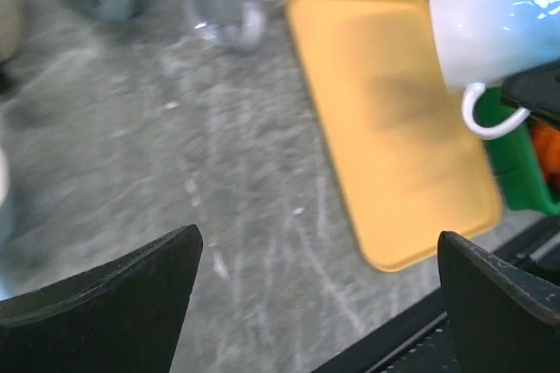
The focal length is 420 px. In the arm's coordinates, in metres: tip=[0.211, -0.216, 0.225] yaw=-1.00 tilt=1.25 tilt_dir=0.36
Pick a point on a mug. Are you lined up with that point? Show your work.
Mug: pixel (503, 18)
Spot straight below the gripper: (180, 280)
Offset right in the picture ≈ 0.141 m
Offset up in the picture ≈ 0.162 m
Picture right, in the arm's axes = (cos(yaw), sin(yaw)) = (cos(-1.00), sin(-1.00)) = (0.540, -0.841)
Picture up, in the arm's axes = (-sin(yaw), cos(yaw)) = (0.841, 0.540)
Move = offset right × picture right + offset up × picture up = 0.141 × (0.540, -0.841) + 0.162 × (0.841, 0.540) = (0.212, -0.031) m
Goal = tip + move = (0.211, -0.216) + (0.212, -0.031) = (0.423, -0.247) m
Distance to move = √(0.212² + (-0.031)²) = 0.214 m
Lined up (within 0.02 m)? 0.214 ≥ 0.02, so no
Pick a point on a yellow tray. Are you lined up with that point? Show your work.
Yellow tray: pixel (413, 169)
Spot straight below the gripper: (180, 280)
Offset right in the picture ≈ 0.237 m
Offset up in the picture ≈ 0.136 m
Picture right, in the arm's axes = (cos(yaw), sin(yaw)) = (cos(-1.00), sin(-1.00)) = (0.540, -0.841)
Picture up, in the arm's axes = (-sin(yaw), cos(yaw)) = (0.841, 0.540)
Move = offset right × picture right + offset up × picture up = 0.237 × (0.540, -0.841) + 0.136 × (0.841, 0.540) = (0.242, -0.126) m
Goal = tip + move = (0.211, -0.216) + (0.242, -0.126) = (0.453, -0.342) m
Distance to move = √(0.242² + (-0.126)²) = 0.273 m
Lined up (within 0.02 m)? 0.273 ≥ 0.02, so no
